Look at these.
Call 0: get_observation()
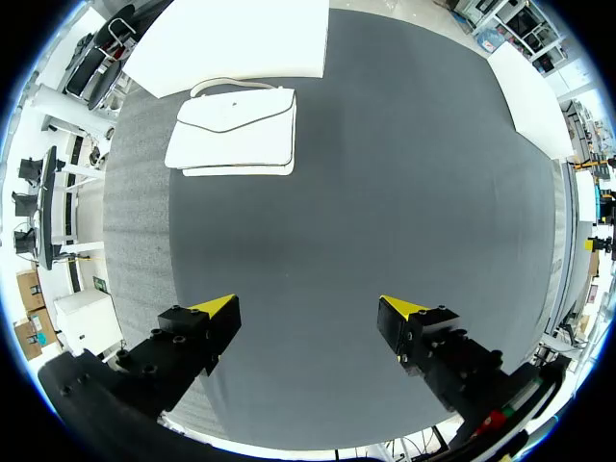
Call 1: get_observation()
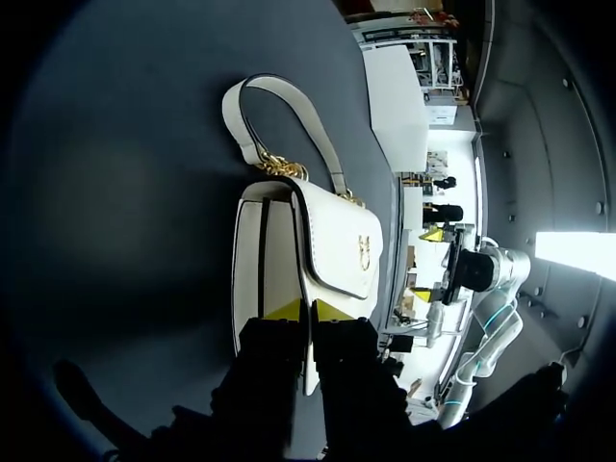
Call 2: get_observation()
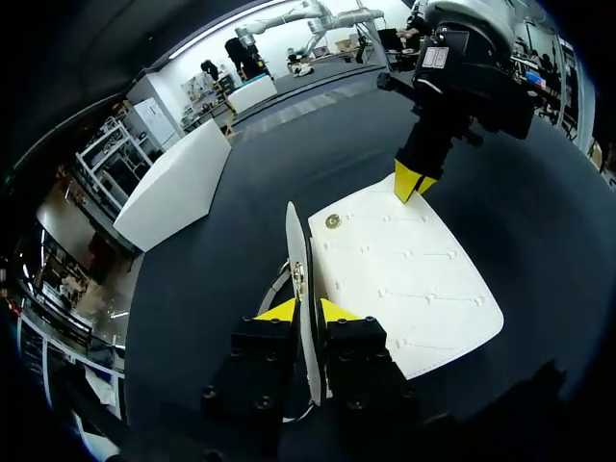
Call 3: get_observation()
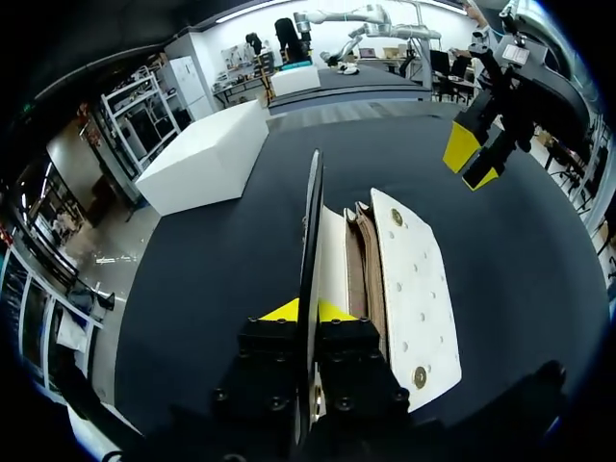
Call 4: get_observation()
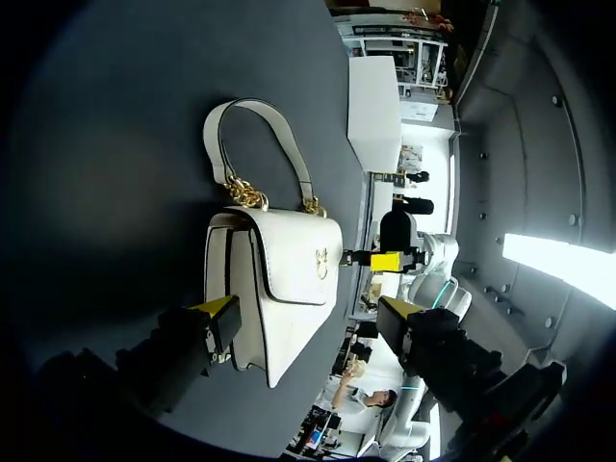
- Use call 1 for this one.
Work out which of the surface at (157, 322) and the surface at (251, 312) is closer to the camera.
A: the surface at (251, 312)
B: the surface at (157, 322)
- B
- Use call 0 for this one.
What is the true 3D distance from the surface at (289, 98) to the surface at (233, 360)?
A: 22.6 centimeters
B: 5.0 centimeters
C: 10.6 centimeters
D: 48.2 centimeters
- D
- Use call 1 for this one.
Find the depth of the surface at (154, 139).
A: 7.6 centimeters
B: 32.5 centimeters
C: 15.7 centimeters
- A
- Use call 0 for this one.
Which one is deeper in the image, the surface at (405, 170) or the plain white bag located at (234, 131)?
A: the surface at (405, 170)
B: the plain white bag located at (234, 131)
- A
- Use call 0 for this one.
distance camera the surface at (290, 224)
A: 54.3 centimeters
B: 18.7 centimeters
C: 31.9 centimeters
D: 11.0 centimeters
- C
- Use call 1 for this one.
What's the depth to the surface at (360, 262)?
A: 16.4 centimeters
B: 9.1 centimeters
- A
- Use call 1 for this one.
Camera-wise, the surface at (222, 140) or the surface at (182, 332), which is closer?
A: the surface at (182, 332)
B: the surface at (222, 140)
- A
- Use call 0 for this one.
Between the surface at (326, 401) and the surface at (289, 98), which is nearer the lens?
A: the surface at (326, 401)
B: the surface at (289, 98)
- B
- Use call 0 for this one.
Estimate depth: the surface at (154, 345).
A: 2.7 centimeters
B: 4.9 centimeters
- B
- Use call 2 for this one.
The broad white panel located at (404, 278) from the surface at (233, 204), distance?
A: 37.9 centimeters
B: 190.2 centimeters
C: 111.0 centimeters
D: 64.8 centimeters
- A
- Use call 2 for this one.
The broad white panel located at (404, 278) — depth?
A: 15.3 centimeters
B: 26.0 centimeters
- A
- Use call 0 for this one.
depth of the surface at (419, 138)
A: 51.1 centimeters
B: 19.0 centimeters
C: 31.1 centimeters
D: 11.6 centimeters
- C
